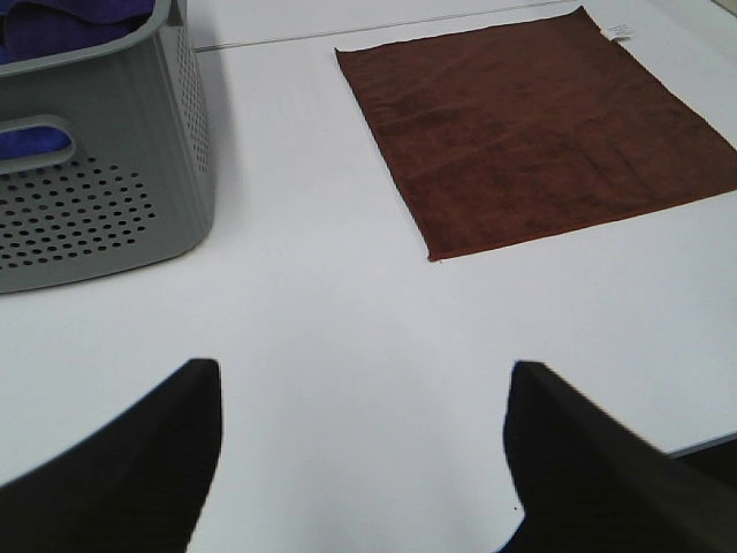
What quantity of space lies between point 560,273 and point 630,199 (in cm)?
11.6

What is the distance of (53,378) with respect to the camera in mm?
399

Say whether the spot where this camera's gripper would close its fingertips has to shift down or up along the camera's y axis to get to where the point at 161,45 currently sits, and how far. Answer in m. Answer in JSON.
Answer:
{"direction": "up", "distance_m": 0.155}

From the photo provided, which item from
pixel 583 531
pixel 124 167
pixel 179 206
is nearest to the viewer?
pixel 583 531

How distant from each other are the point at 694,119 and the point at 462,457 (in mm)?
445

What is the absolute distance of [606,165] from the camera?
1.785ft

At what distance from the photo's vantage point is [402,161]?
54.8cm

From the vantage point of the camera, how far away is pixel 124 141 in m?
0.363

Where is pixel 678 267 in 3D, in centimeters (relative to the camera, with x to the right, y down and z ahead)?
(25.3, 1.3, 46.4)

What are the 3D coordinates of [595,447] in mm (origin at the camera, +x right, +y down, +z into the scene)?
(34, 29, 85)

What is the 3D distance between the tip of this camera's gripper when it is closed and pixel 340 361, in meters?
0.292

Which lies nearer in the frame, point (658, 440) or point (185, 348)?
point (658, 440)

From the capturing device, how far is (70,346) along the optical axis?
0.417 metres

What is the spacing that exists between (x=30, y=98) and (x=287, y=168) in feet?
0.821

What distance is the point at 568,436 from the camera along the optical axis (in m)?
0.092

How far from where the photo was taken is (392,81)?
2.085 feet

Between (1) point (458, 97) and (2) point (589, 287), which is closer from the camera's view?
(2) point (589, 287)

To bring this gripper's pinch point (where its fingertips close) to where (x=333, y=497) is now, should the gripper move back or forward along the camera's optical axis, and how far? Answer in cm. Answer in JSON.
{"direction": "forward", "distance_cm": 22.7}

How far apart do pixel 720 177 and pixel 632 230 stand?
12.0 centimetres

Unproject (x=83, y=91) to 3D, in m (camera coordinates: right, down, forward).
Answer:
(-0.161, -0.091, 0.327)

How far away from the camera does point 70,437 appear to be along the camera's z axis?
0.373m

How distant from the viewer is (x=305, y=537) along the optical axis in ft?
1.095

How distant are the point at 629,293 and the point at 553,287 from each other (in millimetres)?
58

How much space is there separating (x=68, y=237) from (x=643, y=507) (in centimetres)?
41.8

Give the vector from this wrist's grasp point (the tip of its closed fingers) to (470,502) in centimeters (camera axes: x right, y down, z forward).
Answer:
(6.3, 12.0, 22.5)

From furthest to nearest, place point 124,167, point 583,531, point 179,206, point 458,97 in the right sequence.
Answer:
point 458,97, point 179,206, point 124,167, point 583,531

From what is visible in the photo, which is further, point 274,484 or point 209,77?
point 209,77
